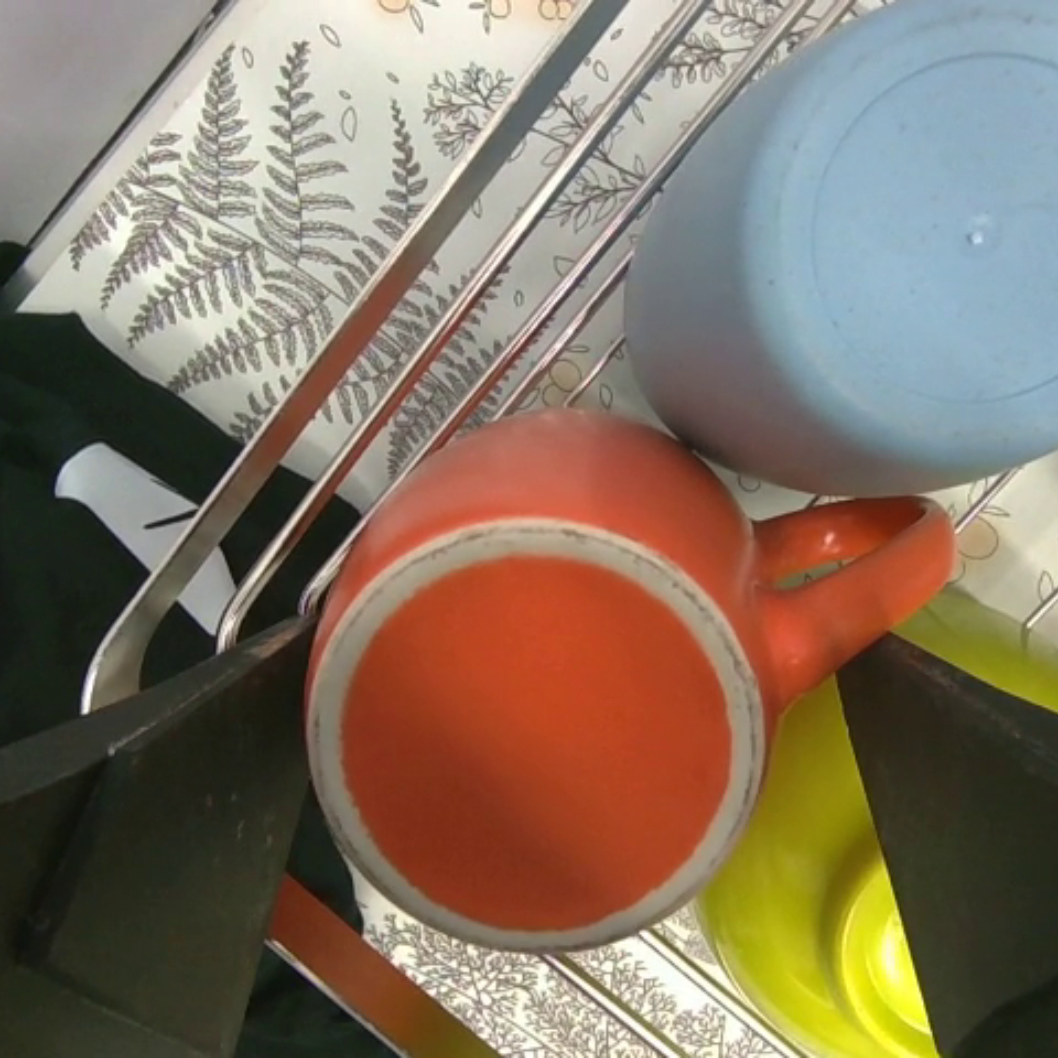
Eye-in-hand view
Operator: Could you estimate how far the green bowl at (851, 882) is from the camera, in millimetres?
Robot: 157 mm
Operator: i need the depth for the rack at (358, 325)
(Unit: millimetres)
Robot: 124 mm
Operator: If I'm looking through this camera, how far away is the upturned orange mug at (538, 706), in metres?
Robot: 0.107 m
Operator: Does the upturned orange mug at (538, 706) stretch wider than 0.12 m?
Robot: no
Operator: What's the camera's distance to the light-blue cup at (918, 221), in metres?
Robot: 0.092 m
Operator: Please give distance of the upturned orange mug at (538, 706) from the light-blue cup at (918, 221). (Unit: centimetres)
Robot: 7.0 cm
